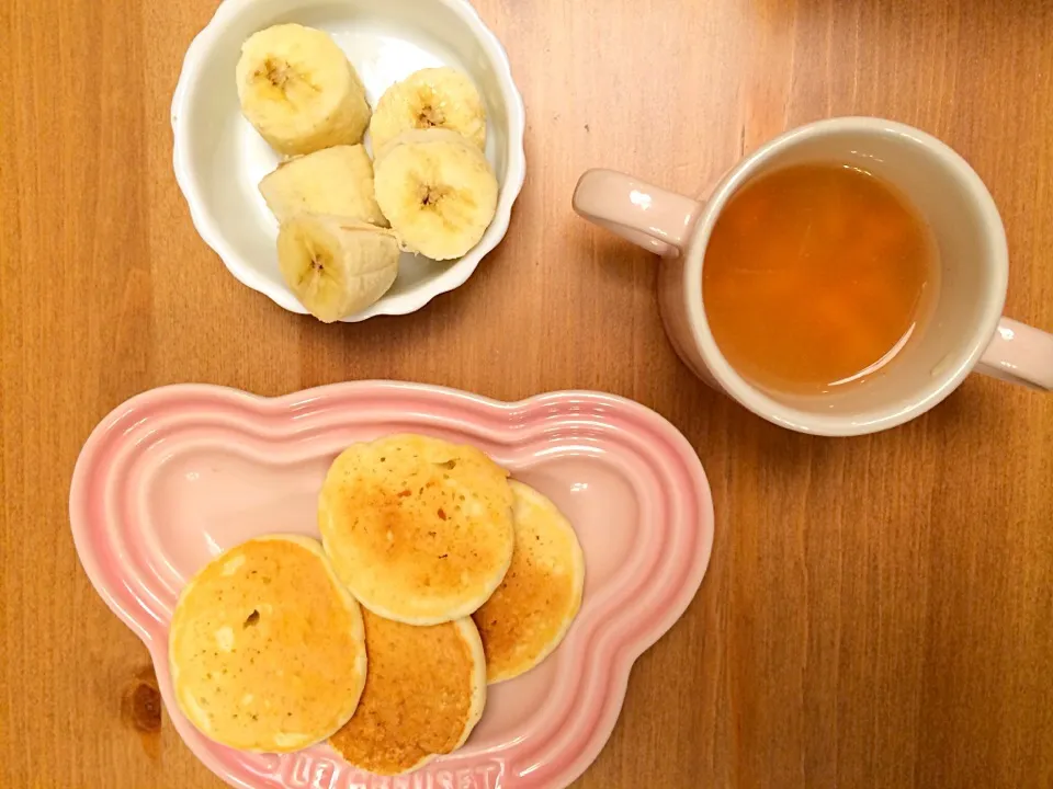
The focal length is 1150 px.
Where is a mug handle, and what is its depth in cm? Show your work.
Pixel: (636, 210)
Endpoints: (577, 186), (690, 231)
Span in the image = √((690 - 577)² + (231 - 186)²) = 122 px
True span ≈ 2.8 cm
Depth = focal length · true span / span in the image = 1150 · 2.8 / 122 = 26.4 cm
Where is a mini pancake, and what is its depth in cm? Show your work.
Pixel: (268, 647)
Endpoints: (263, 750), (272, 537)
Span in the image = √((272 - 263)² + (750 - 537)²) = 213 px
True span ≈ 5.9 cm
Depth = focal length · true span / span in the image = 1150 · 5.9 / 213 = 31.9 cm
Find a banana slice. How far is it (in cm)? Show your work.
Pixel: (301, 90)
Endpoints: (248, 39), (355, 143)
Span in the image = √((355 - 248)² + (143 - 39)²) = 149 px
True span ≈ 3.9 cm
Depth = focal length · true span / span in the image = 1150 · 3.9 / 149 = 30.1 cm
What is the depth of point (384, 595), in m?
0.31
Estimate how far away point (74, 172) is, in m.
0.33
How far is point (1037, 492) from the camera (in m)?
0.33
